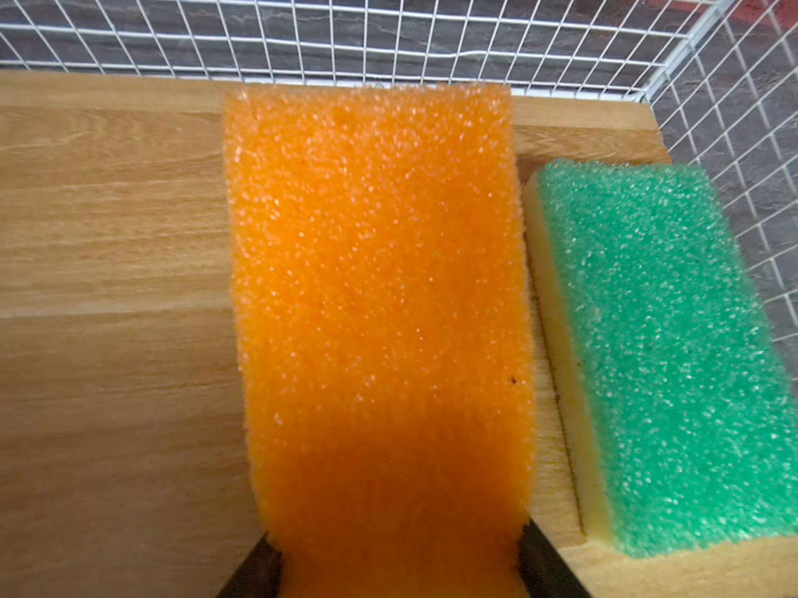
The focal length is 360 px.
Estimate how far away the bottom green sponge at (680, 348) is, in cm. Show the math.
Real size ≈ 11.6 cm
Opposite edges: (643, 164), (720, 543)
Size in pixels = √((720 - 643)² + (543 - 164)²) = 387 px
Distance from the camera = focal length · real size / size in pixels = 360 · 11.6 / 387 = 10.8 cm
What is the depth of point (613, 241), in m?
0.121
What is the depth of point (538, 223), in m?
0.127
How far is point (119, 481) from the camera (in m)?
0.098
